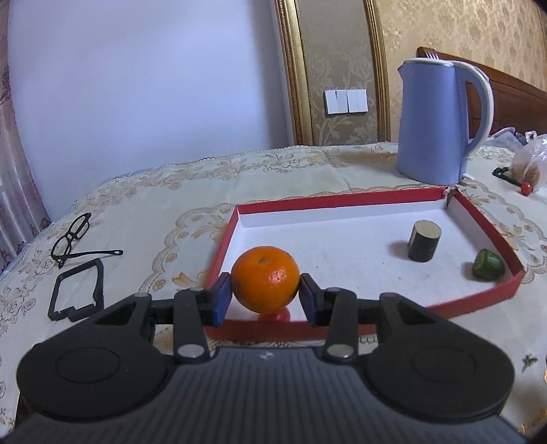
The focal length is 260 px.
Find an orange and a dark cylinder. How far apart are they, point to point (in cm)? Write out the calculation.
Orange: at (266, 279), depth ~ 13.2 cm
Dark cylinder: at (424, 240), depth ~ 22.8 cm
Offset across the image ~ 16.4 cm
Depth offset = 22.8 - 13.2 = 9.6 cm
Straight-line distance = sqrt(offset across the image**2 + depth offset**2) = sqrt(16.4**2 + 9.6**2) = 19.0 cm
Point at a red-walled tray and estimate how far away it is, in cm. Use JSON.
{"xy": [482, 221], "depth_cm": 23.4}
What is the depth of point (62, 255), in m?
0.34
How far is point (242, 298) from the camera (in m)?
0.14
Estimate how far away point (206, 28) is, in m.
0.73
